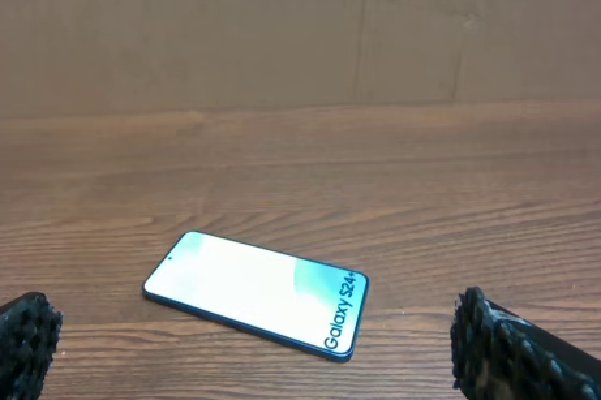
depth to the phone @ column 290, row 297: 29.9 centimeters.
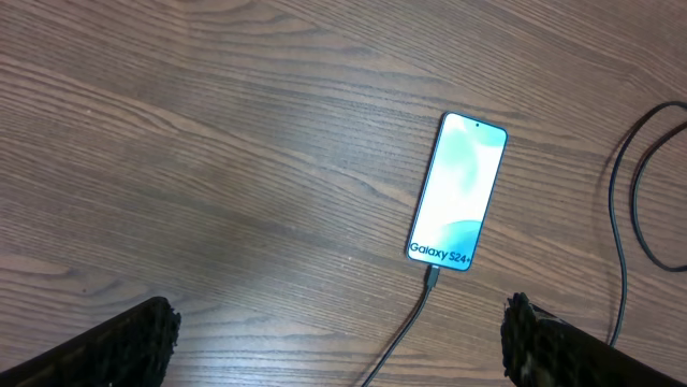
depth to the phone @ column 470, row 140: 36.1 centimeters.
